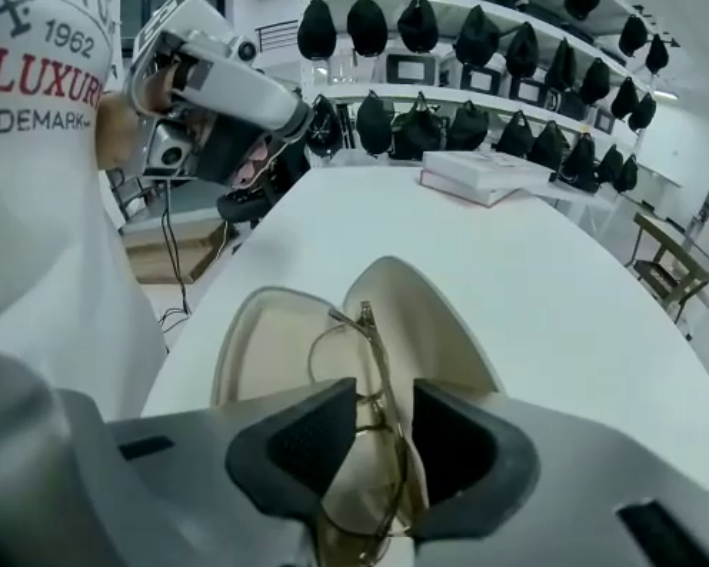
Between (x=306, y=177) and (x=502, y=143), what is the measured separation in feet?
2.94

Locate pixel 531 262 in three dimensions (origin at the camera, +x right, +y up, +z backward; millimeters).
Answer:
(232, 26, -228)

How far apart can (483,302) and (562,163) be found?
1.26m

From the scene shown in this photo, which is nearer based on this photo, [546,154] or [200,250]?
[546,154]

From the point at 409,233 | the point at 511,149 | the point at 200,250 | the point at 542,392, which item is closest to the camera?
the point at 542,392

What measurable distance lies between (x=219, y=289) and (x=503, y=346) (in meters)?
0.29

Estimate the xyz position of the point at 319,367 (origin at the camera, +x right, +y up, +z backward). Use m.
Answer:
(-0.025, -0.057, -0.145)

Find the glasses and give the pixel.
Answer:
(342, 354)

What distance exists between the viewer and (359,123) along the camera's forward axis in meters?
0.72

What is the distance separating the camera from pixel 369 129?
2.370ft

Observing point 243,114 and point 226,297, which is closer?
point 243,114

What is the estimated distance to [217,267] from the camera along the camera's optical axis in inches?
58.58

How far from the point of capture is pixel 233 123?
0.13m

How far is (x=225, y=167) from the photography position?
0.15 metres

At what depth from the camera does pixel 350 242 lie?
0.28m

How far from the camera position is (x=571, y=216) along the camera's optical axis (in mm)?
1271

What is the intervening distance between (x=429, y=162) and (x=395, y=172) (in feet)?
0.48

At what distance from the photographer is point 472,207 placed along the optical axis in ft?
1.11

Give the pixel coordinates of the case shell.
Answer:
[263, 333]
